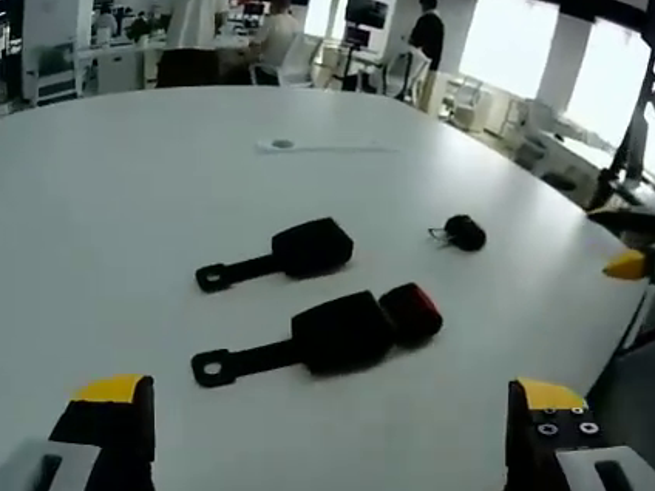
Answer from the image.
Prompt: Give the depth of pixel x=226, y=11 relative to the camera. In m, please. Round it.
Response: It's about 2.18 m away.

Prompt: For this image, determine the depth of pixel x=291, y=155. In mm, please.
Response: It's about 568 mm away.

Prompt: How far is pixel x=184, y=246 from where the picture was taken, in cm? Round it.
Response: Pixel x=184, y=246 sits about 33 cm away.

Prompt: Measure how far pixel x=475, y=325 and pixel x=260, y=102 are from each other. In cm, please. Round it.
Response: 80 cm or so.

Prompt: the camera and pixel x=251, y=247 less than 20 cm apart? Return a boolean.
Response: false

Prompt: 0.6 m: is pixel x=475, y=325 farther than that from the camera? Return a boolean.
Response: false

